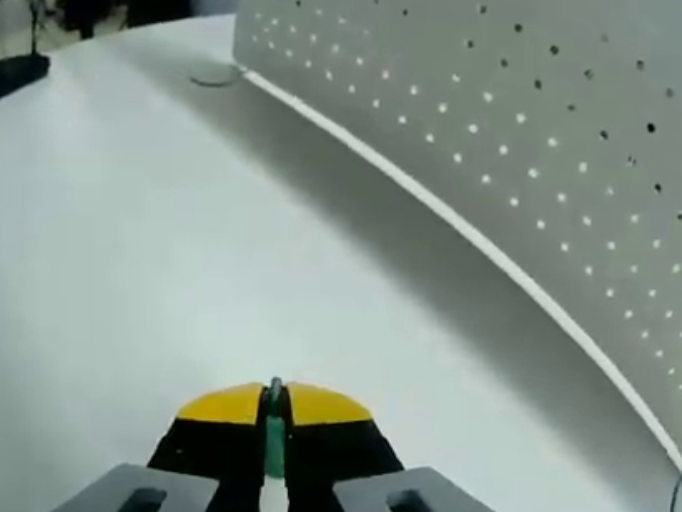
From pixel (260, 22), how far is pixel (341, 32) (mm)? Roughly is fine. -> 103mm or so.
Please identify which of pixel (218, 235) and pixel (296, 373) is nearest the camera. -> The nearer one is pixel (296, 373).
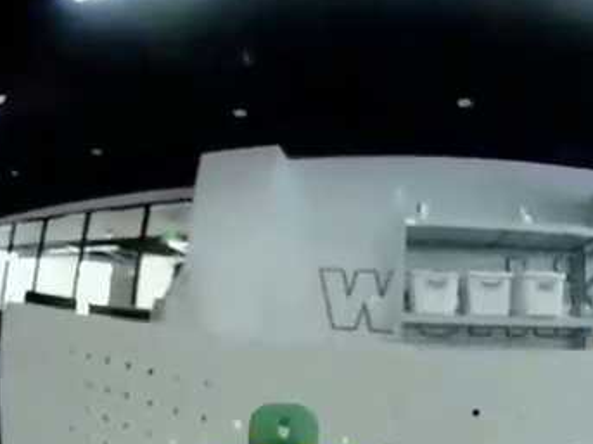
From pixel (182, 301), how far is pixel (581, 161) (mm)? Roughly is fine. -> 3513mm or so.
